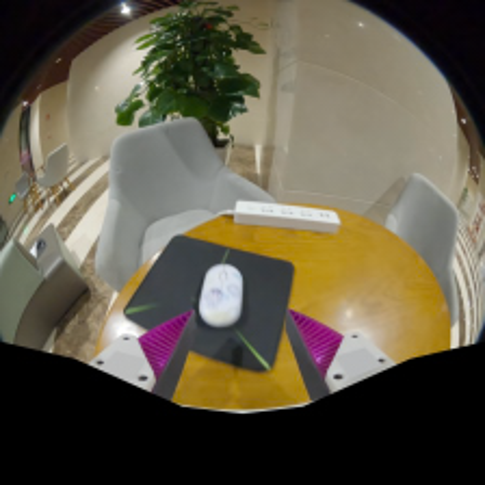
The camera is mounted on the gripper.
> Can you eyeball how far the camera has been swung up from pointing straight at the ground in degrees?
Approx. 43 deg
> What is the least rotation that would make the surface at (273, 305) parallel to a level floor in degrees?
Approx. 1 deg
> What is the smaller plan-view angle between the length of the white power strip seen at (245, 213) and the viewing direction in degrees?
Approx. 87 deg
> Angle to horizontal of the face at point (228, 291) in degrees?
Approx. 6 deg
